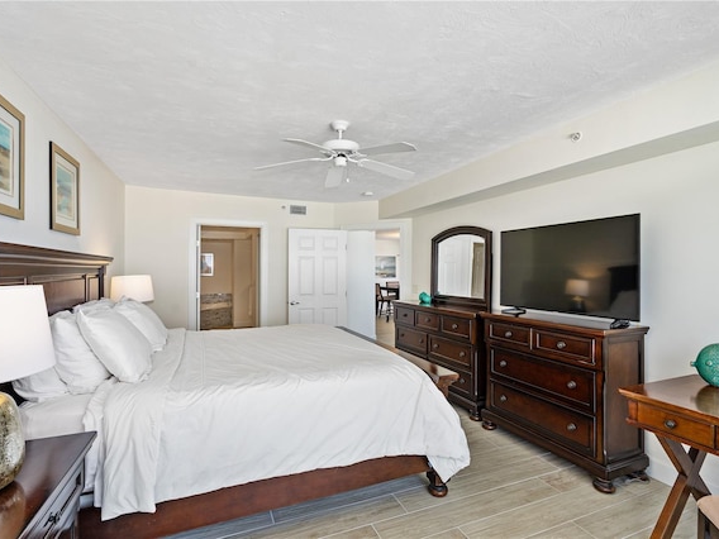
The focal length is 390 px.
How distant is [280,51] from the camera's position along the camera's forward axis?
76.2 inches

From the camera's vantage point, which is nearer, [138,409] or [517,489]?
[138,409]

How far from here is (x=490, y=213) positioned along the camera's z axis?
13.4ft

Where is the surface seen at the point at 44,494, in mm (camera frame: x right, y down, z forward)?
(-942, 674, 1189)

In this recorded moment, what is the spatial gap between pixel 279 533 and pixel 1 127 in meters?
2.57

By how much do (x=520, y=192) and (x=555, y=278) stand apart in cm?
104

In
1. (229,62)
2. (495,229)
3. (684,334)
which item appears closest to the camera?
(229,62)

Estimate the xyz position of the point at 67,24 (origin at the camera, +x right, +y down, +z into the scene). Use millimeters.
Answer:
(-1288, -1083, 1750)

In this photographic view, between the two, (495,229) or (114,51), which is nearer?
(114,51)

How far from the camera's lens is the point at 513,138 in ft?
10.2

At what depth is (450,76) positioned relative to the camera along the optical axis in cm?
216

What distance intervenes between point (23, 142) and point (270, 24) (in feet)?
5.41

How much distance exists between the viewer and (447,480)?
7.78 feet

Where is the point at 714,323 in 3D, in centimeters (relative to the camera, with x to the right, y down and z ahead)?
(218, 33, 233)

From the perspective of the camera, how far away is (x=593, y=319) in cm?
305

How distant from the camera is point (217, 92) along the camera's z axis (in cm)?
240

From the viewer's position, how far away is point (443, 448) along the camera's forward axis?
2358mm

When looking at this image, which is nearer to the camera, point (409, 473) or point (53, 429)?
point (53, 429)

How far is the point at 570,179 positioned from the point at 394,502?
281 centimetres

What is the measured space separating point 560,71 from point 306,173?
2712 millimetres

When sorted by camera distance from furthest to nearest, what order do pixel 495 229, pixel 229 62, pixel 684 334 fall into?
pixel 495 229 → pixel 684 334 → pixel 229 62

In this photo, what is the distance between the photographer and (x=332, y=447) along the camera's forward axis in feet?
7.04

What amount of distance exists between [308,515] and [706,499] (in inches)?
74.0
